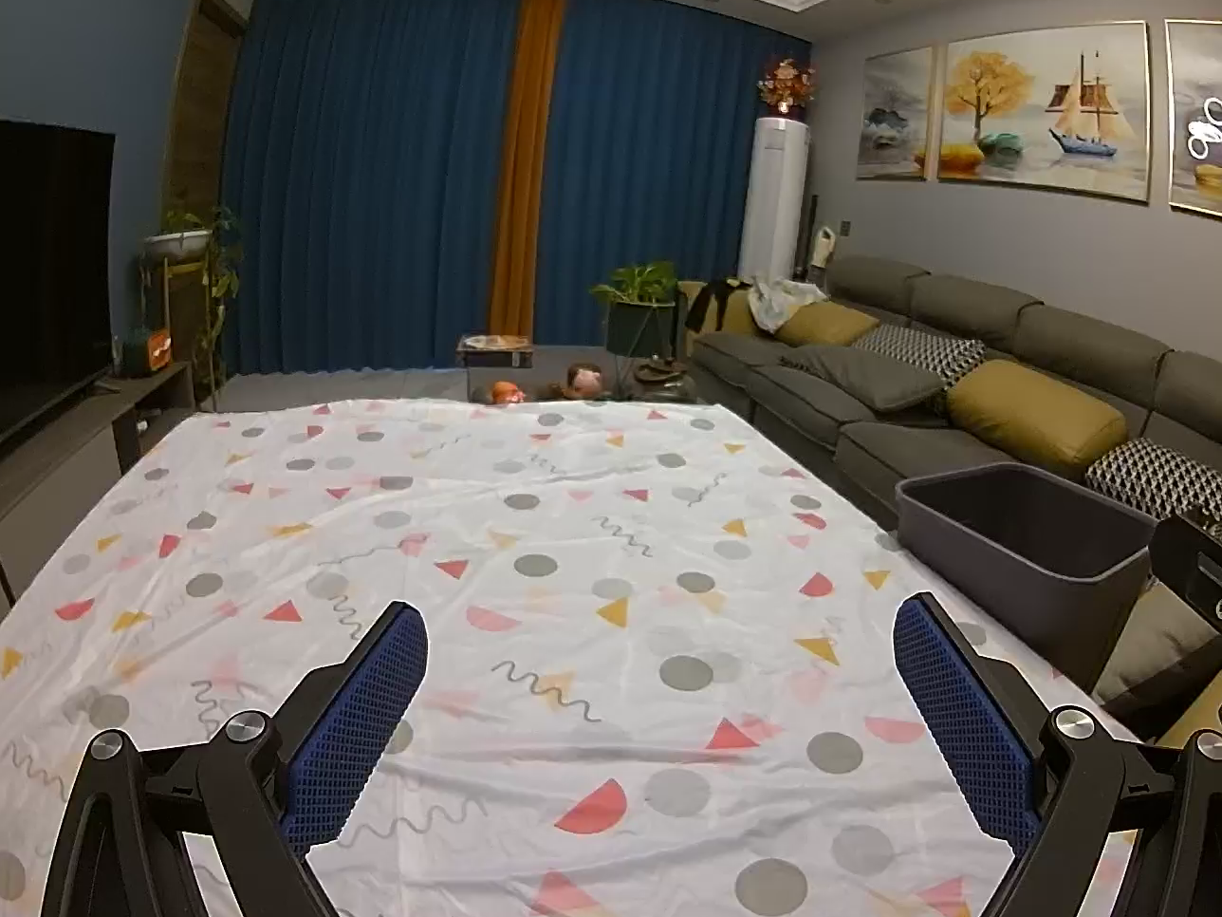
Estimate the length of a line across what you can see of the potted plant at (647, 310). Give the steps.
Actual size ≈ 19.3 cm
Endpoints: (607, 317), (676, 306)
Size in the image = sqrt((676 - 607)^2 + (317 - 306)^2) = 70 px
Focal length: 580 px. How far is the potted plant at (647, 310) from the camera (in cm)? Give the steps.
Distance = focal length * actual size / size in the image = 580 * 19.3 / 70 = 159.9 cm
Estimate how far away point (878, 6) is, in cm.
241.7
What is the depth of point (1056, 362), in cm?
175.1
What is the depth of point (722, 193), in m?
3.454
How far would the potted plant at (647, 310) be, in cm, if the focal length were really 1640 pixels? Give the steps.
Distance = focal length * actual size / size in the image = 1640 * 19.3 / 70 = 452.2 cm
